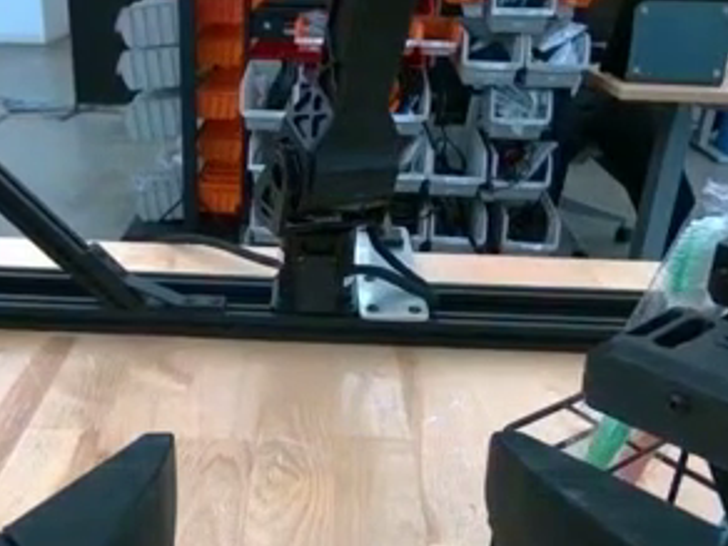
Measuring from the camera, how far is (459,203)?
7.555 ft

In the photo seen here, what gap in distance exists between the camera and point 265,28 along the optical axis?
8.110ft

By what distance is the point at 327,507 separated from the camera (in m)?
0.423

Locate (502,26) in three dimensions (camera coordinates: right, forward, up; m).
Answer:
(0.325, 2.071, 0.596)

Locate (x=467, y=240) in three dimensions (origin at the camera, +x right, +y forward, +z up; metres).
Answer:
(0.276, 2.312, 0.085)

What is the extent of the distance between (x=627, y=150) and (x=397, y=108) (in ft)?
2.894

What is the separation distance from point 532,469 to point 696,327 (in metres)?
0.151

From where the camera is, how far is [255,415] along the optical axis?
0.501 meters

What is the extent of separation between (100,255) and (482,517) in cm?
32.6

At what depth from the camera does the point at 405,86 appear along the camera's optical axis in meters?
2.222

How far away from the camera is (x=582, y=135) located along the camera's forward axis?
7.462 feet

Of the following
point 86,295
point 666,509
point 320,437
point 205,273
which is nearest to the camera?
point 666,509

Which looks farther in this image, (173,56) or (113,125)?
(113,125)

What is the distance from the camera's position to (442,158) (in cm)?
227.8

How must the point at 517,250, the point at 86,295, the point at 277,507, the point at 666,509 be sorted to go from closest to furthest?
the point at 666,509 < the point at 277,507 < the point at 86,295 < the point at 517,250

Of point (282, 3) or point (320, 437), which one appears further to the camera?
point (282, 3)

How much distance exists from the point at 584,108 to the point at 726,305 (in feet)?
6.690

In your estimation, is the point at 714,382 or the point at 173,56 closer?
the point at 714,382

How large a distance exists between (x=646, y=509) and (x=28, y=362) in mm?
526

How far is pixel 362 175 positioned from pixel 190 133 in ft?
7.030

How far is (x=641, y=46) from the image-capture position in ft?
6.803

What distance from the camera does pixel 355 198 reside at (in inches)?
21.78

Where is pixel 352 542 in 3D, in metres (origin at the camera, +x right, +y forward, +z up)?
(-0.006, 0.400, -0.135)
